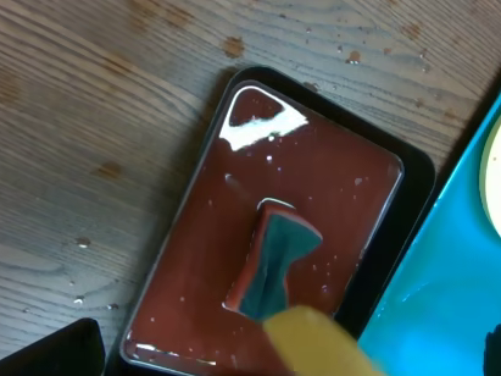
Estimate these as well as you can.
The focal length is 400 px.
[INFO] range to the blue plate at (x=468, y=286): 0.414 m.
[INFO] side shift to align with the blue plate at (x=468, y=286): Right by 0.181 m.
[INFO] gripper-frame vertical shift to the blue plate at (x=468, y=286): Down by 0.190 m.
